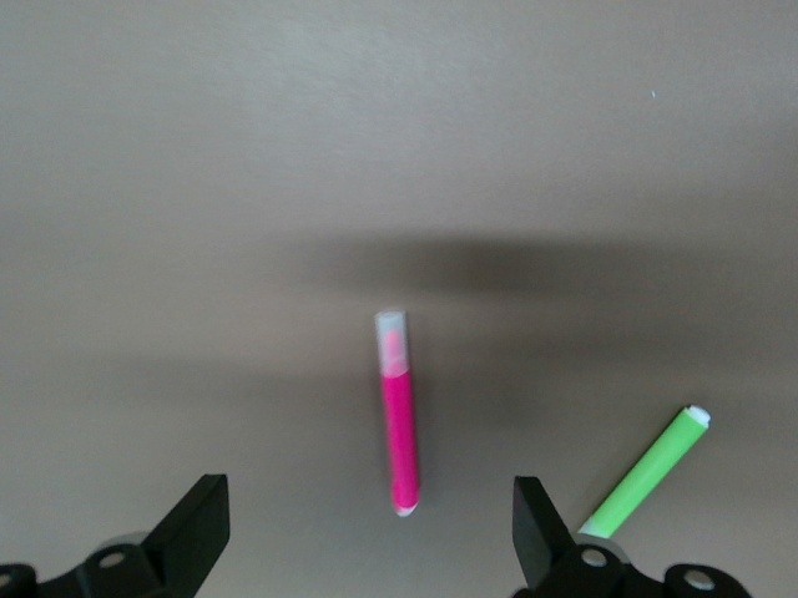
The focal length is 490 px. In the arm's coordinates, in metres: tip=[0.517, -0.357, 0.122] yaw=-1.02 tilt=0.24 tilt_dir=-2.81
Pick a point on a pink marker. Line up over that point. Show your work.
Pink marker: at (392, 330)
Where the gripper would land: (395, 344)
Error right in the image ≈ -0.002 m
Error up in the image ≈ 0.008 m
Image right, in the arm's axes = (cos(yaw), sin(yaw)) = (cos(-1.02), sin(-1.02)) = (0.523, -0.852)
Image up, in the arm's axes = (-sin(yaw), cos(yaw)) = (0.852, 0.523)
Move = error right × image right + error up × image up = -0.002 × (0.523, -0.852) + 0.008 × (0.852, 0.523) = (0.006, 0.006) m
New position = tip + move = (0.517, -0.357) + (0.006, 0.006) = (0.523, -0.351) m
Length of the move = √(0.006² + 0.006²) = 0.008 m
Already lined up (within 0.02 m)? 0.008 < 0.02, so yes
